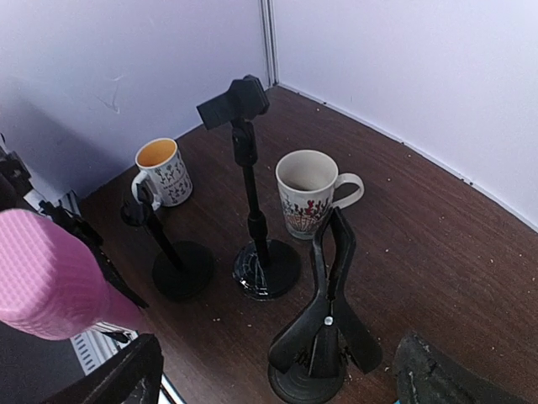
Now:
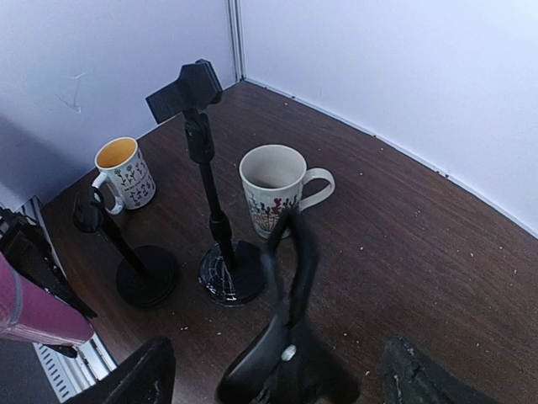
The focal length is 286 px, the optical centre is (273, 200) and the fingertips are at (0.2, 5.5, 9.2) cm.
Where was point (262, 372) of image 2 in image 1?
[307, 335]
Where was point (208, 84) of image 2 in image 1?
[257, 98]
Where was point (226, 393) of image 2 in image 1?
[279, 352]
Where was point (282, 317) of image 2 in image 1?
[324, 292]
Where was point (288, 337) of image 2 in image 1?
[329, 308]
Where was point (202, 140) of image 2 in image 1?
[247, 146]
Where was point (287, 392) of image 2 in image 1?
[324, 353]
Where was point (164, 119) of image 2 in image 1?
[213, 126]
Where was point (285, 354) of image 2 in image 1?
[326, 321]
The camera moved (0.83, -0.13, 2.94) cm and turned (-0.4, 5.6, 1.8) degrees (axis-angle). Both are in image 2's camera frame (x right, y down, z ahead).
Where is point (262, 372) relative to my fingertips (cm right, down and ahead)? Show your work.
Same point in image 1: (307, 335)
Lens distortion: too large to triangulate
Estimated depth ≈ 8.5 cm
Right of the camera ≈ -0.4 cm
Down from the camera ≈ 5.9 cm
From the fingertips = (right, down, depth) - fingertips = (-0.4, 5.9, 8.5) - (0.2, 5.5, 9.2) = (-0.6, 0.4, -0.7) cm
Between the fingers? yes
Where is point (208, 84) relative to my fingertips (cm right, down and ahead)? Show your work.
Same point in image 1: (257, 98)
Lens distortion: too large to triangulate
Estimated depth ≈ 17.7 cm
Right of the camera ≈ -4.3 cm
Down from the camera ≈ -7.7 cm
From the fingertips = (right, down, depth) - fingertips = (-4.3, -7.7, 17.7) - (0.2, 5.5, 9.2) = (-4.5, -13.2, 8.5) cm
Between the fingers? no
